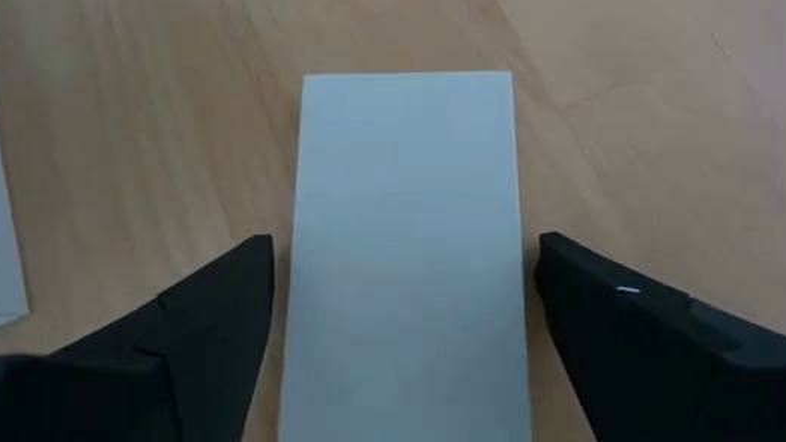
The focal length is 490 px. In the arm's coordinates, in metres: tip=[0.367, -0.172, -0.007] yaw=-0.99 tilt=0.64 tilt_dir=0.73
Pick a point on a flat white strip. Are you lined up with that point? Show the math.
Flat white strip: pixel (408, 232)
Where the gripper would land if it went straight down: (401, 257)
Gap right in the image ≈ 0.001 m
Gap up in the image ≈ 0.004 m
Image right, in the arm's axes = (cos(yaw), sin(yaw)) = (cos(-0.99), sin(-0.99)) = (0.549, -0.836)
Image up, in the arm's axes = (-sin(yaw), cos(yaw)) = (0.836, 0.549)
Move = gap right × image right + gap up × image up = 0.001 × (0.549, -0.836) + 0.004 × (0.836, 0.549) = (0.004, 0.001) m
Target = tip + move = (0.367, -0.172) + (0.004, 0.001) = (0.371, -0.171) m
Length of the move = √(0.004² + 0.001²) = 0.004 m
Lined up (within 0.02 m)? 0.004 < 0.02, so yes
